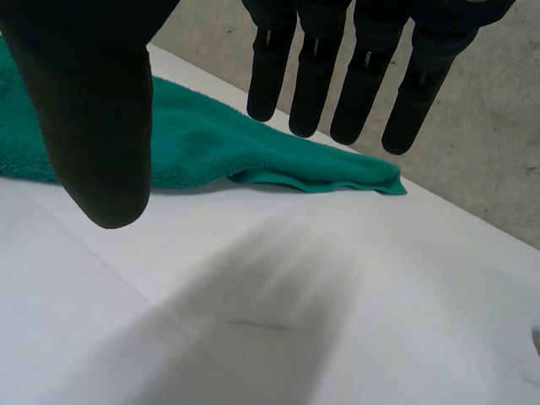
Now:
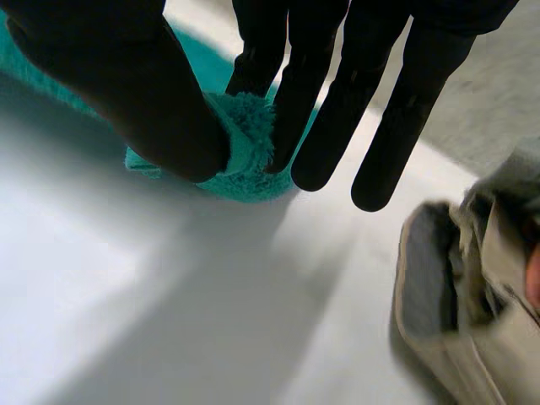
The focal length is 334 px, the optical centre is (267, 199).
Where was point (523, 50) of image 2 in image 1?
out of view
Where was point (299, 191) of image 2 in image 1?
[433, 323]
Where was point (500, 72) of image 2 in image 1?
out of view
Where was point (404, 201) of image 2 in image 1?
[519, 314]
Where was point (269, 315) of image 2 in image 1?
out of view
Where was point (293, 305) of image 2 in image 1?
out of view
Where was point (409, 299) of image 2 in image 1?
out of view
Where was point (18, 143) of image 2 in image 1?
[186, 313]
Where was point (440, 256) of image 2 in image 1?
out of view
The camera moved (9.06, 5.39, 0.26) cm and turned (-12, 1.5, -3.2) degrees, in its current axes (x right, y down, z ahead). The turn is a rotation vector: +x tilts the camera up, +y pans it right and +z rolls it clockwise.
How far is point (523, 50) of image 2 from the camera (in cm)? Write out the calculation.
In image 1: out of view, so can't triangulate
Depth by eye: about 47.7 cm
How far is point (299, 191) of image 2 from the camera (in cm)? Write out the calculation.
In image 1: (433, 323)
Lens distortion: small
Corrected for the turn = (433, 323) rotated by (12, -1.5, 3.2) degrees = (409, 255)
Disparity in x = 409 - 299 = 110 px
Pixels from centre = 409 - 267 = 142 px
Depth = (focal length * move right - pixels from centre * move ahead) / disparity = (334 * 9.06 - 142 * 0.26) / 110 = (3026.04 - 36.92) / 110 = 2989.12 / 110 = 27.2 cm
